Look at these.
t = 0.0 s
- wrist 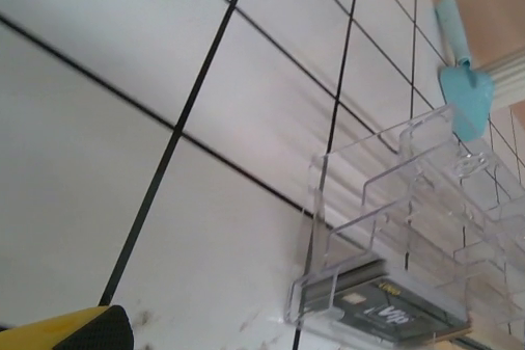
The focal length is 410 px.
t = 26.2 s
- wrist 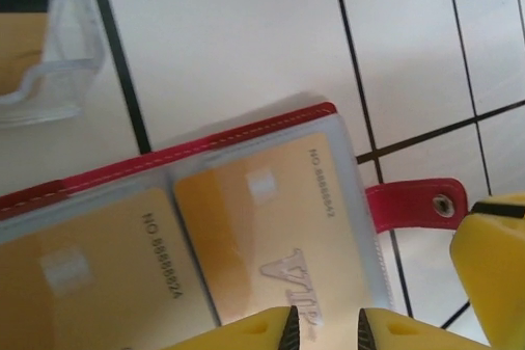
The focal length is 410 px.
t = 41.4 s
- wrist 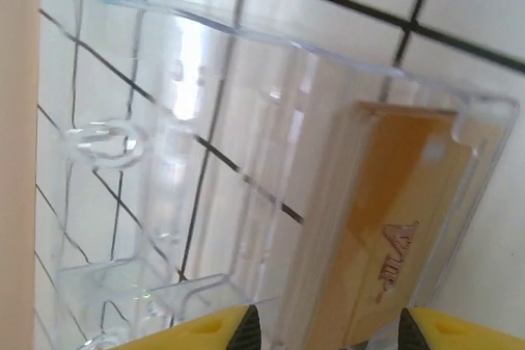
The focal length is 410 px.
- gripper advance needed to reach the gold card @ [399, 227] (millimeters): 39
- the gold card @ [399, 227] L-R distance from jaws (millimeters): 22 to the right
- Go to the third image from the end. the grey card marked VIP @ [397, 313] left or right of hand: right
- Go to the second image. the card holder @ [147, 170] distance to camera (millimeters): 117
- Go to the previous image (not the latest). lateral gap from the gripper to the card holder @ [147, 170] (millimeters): 52 to the left
